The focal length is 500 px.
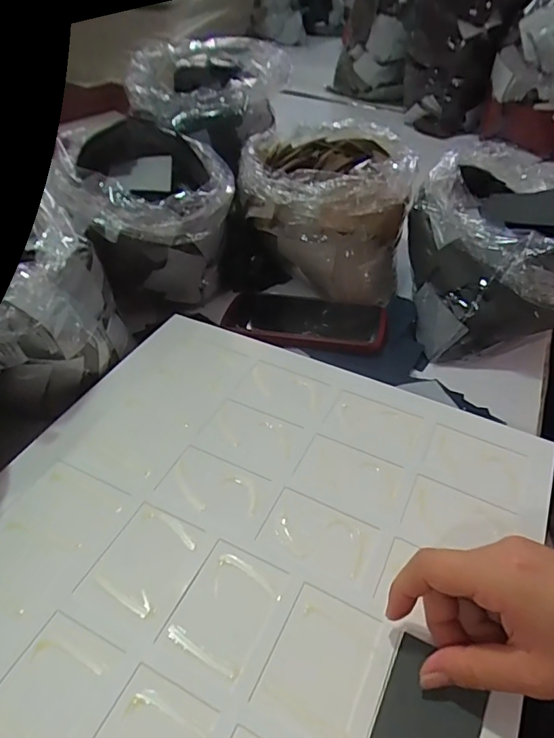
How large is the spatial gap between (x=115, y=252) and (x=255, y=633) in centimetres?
36.7

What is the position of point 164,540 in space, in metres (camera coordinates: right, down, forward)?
(-0.072, 0.110, 0.323)

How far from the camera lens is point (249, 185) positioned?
56.4 centimetres

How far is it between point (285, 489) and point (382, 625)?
0.343 feet

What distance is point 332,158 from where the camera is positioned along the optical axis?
63.1cm

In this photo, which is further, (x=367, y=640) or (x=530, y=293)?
(x=530, y=293)

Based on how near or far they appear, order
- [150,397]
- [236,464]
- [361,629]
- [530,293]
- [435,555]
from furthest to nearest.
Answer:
[530,293], [150,397], [236,464], [361,629], [435,555]

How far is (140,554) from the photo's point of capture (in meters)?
0.317

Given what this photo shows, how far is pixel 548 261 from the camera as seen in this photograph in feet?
1.516

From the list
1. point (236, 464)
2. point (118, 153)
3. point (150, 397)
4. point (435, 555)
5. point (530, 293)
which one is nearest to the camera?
point (435, 555)

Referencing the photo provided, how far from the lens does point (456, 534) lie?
0.331m

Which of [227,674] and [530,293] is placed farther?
[530,293]

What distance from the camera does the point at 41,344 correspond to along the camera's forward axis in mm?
384

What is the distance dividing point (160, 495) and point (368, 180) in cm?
38.0

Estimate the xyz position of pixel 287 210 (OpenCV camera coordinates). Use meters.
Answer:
(0.011, -0.172, 0.548)

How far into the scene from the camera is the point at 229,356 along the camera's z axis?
0.458 m

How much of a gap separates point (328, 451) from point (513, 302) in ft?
0.813

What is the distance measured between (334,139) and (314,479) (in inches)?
19.01

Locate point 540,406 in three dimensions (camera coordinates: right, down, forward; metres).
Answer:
(0.250, 0.036, 0.479)

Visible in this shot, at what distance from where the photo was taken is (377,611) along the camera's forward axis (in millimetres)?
294

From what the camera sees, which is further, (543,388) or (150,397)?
(543,388)

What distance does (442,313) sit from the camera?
515 millimetres

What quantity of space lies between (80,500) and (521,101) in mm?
1031
